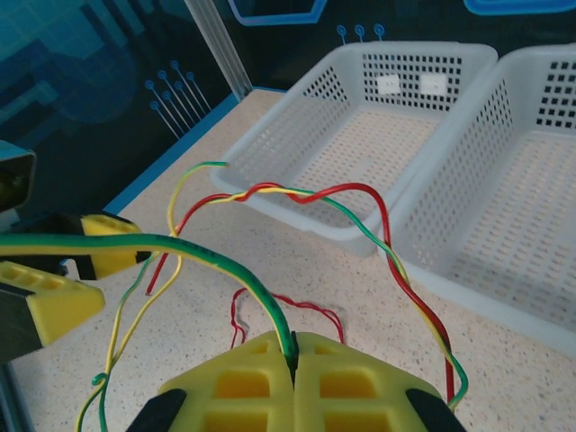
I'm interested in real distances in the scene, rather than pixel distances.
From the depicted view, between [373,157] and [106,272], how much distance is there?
0.396 meters

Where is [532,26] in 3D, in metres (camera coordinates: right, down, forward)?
(0.288, -0.229, 0.413)

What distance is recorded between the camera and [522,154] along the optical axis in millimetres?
448

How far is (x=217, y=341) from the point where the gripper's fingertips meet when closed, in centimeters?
37.5

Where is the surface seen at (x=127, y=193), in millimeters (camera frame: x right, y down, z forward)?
(-352, -58, 762)

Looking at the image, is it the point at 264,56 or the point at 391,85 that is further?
the point at 264,56

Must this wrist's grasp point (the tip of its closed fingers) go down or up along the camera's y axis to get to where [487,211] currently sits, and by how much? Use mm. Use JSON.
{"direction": "up", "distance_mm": 44}

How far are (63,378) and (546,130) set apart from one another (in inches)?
28.70

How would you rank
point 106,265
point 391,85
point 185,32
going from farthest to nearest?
point 185,32
point 391,85
point 106,265

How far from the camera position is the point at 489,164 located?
0.429 m

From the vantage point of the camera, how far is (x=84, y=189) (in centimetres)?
72.0

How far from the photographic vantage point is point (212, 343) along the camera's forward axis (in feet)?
1.439

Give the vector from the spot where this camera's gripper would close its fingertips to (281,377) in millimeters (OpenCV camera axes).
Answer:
(-3, -4, -26)

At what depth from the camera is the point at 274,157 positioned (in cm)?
54.4

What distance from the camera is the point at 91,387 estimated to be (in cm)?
45.9

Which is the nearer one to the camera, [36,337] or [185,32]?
[36,337]

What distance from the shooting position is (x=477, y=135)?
1.316 feet

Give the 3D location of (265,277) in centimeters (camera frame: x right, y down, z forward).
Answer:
(-3.1, 7.8, 47.5)

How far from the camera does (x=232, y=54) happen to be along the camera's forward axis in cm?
82.4

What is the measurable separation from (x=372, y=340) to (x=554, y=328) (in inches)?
6.92

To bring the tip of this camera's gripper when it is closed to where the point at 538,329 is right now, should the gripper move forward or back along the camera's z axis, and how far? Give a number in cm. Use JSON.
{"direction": "forward", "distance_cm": 14.1}

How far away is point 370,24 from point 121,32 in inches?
18.66

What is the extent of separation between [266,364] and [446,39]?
0.550m

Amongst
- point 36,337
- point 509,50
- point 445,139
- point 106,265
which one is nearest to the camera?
point 36,337

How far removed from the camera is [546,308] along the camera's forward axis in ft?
1.074

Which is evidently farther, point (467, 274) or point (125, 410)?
point (125, 410)

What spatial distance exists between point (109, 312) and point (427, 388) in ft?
1.872
